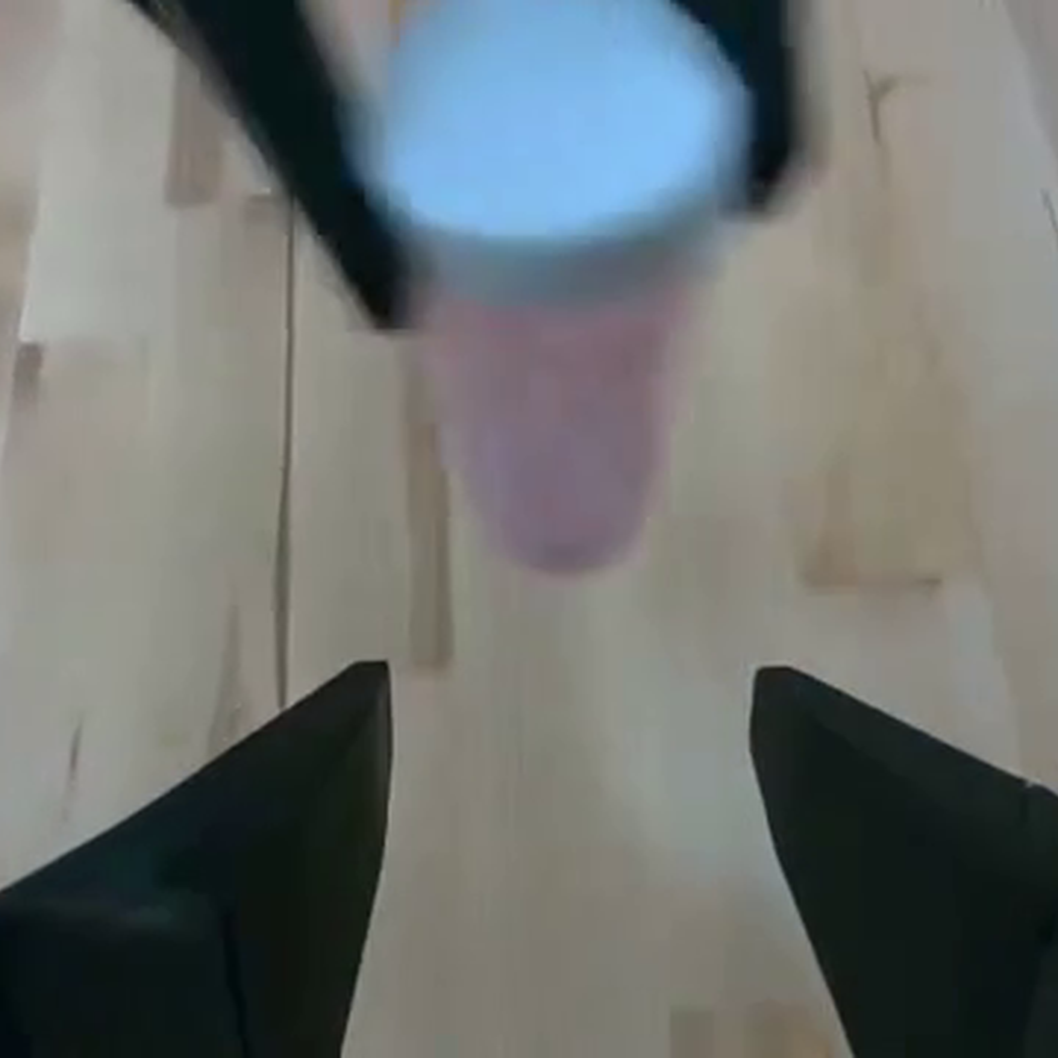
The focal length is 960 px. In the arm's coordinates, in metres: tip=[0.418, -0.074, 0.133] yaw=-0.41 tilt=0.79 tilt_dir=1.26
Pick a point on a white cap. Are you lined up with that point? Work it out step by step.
White cap: pixel (556, 130)
Going straight down, the gripper lands at: (590, 843)
Gap right in the image: about 0.001 m
Gap up in the image: about 0.022 m
Image right, in the arm's axes = (cos(yaw), sin(yaw)) = (cos(-0.41), sin(-0.41)) = (0.917, -0.399)
Image up, in the arm's axes = (-sin(yaw), cos(yaw)) = (0.399, 0.917)
Move = gap right * image right + gap up * image up = 0.001 * (0.917, -0.399) + 0.022 * (0.399, 0.917) = (0.010, 0.020) m
Target = tip + move = (0.418, -0.074) + (0.010, 0.020) = (0.428, -0.054) m
Length of the move = sqrt(0.010^2 + 0.020^2) = 0.022 m
Lined up (within 0.02 m)? 0.022 >= 0.02, so no
